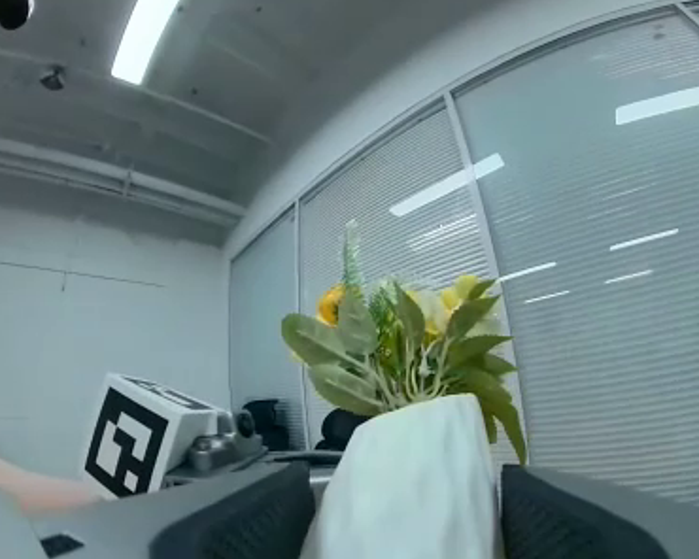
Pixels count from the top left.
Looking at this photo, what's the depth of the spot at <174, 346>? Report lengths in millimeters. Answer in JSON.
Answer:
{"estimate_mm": 2143}
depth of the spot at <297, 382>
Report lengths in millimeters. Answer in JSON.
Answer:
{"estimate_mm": 1493}
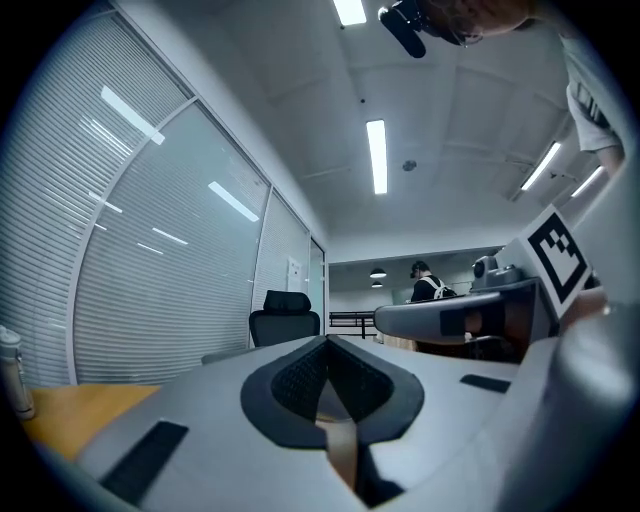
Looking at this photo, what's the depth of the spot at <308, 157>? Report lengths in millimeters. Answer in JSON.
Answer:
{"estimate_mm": 2400}
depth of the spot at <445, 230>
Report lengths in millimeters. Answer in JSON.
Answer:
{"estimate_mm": 2772}
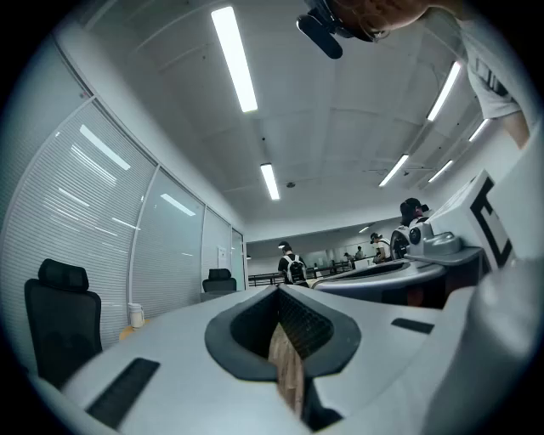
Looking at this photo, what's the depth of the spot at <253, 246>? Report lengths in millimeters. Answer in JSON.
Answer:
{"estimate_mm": 5591}
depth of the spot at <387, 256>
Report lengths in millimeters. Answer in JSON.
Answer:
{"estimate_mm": 2032}
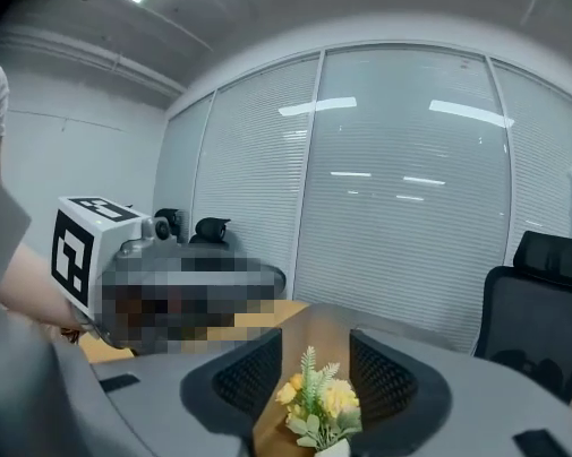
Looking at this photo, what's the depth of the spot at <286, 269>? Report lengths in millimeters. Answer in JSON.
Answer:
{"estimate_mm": 985}
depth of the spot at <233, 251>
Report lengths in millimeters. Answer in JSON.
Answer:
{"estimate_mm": 1208}
